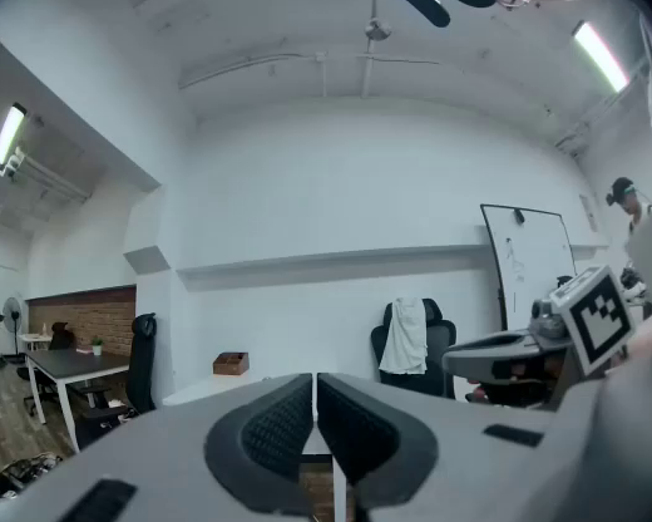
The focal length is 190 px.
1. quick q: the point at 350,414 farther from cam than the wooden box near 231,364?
No.
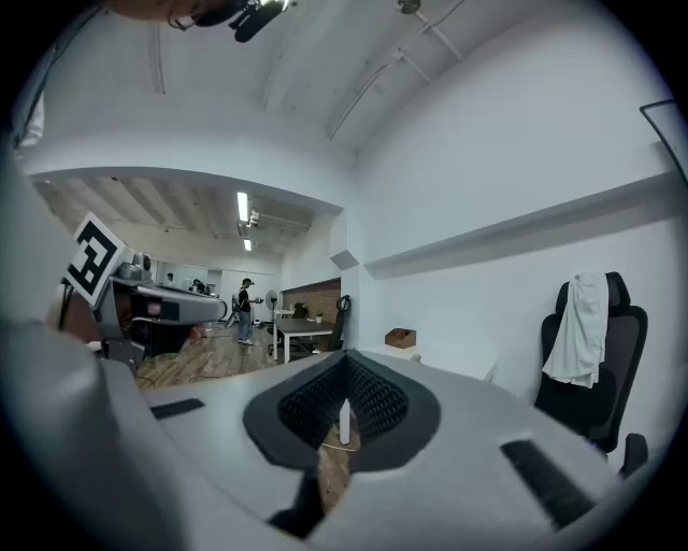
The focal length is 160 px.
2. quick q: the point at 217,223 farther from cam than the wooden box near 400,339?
Yes.
